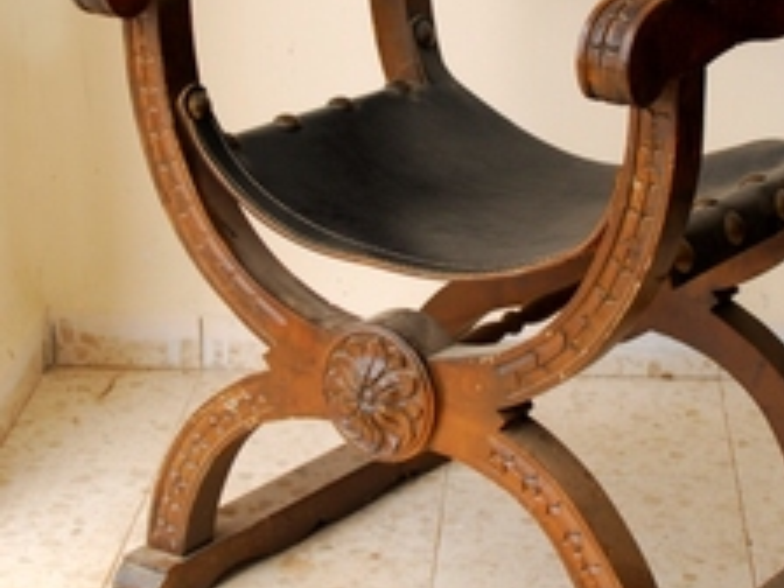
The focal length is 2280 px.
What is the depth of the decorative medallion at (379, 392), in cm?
206.2
